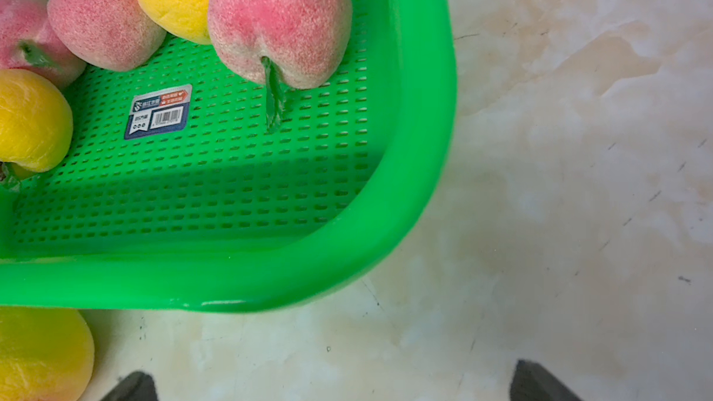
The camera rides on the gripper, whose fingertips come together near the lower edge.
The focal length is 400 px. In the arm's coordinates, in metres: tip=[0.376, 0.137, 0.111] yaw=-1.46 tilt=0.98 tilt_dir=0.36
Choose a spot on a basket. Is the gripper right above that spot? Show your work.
Basket: pixel (417, 7)
Going straight down, the gripper lands at: (409, 390)
Error right in the image ≈ 0.029 m
Error up in the image ≈ 0.106 m
Image right, in the arm's axes = (cos(yaw), sin(yaw)) = (cos(-1.46), sin(-1.46)) = (0.111, -0.994)
Image up, in the arm's axes = (-sin(yaw), cos(yaw)) = (0.994, 0.111)
Move = error right · image right + error up · image up = 0.029 · (0.111, -0.994) + 0.106 · (0.994, 0.111) = (0.109, -0.017) m
Goal = tip + move = (0.376, 0.137) + (0.109, -0.017) = (0.485, 0.120) m
Distance to move = √(0.109² + (-0.017)²) = 0.110 m
Lined up (within 0.02 m)? 0.110 ≥ 0.02, so no
